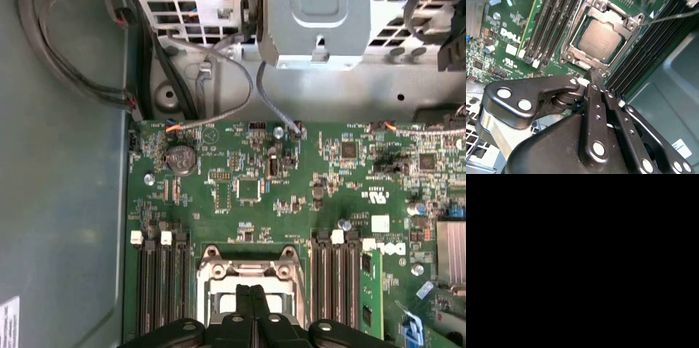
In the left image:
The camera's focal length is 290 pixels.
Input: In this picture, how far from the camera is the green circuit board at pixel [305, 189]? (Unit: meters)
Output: The green circuit board at pixel [305, 189] sits about 0.210 m away.
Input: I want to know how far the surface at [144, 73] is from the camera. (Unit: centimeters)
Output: 22.9 cm, roughly.
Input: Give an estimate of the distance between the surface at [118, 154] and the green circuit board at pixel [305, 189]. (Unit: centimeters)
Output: Estimated: 13.7 cm.
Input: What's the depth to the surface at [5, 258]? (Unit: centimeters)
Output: 10.2 cm, roughly.
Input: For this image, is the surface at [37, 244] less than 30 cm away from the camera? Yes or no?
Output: yes
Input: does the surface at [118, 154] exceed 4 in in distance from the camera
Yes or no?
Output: yes
